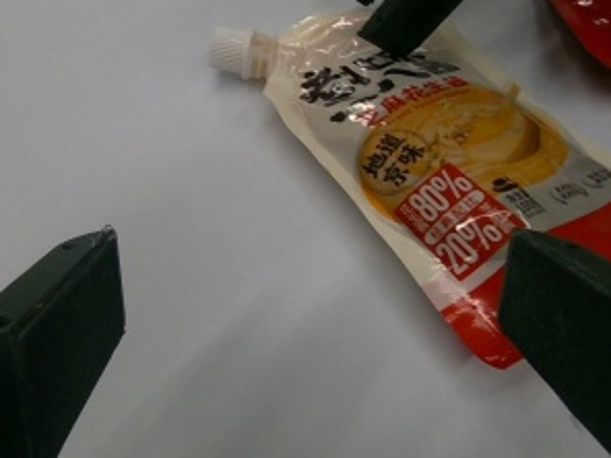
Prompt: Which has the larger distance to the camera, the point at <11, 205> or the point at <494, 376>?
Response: the point at <11, 205>

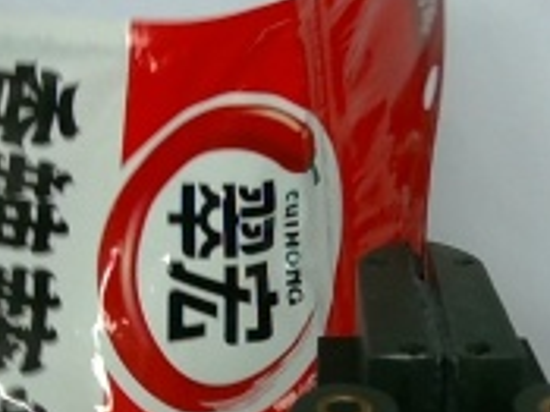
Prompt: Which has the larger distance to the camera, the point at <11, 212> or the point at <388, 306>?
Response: the point at <11, 212>

